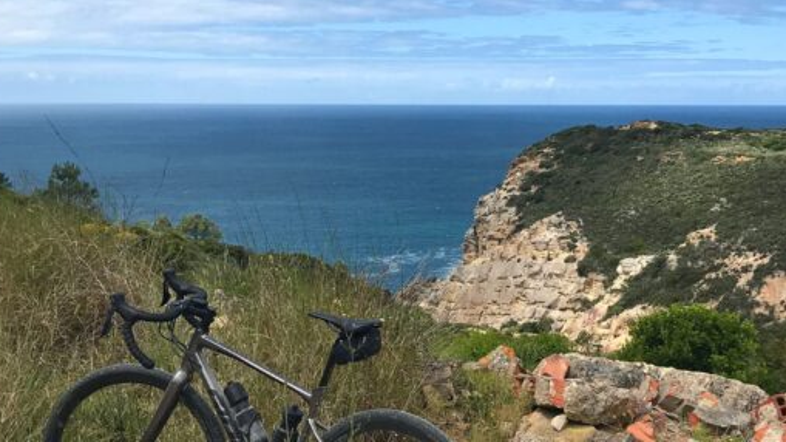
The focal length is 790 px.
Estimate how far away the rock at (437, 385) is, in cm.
574.6
